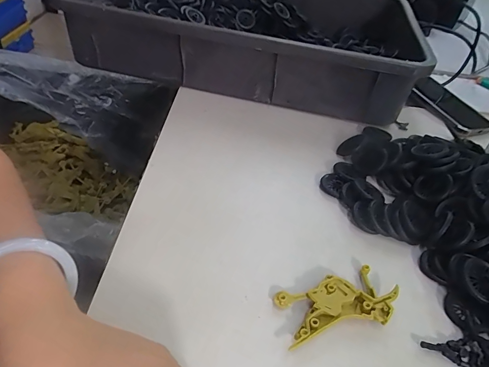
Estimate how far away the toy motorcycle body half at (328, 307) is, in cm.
29.4
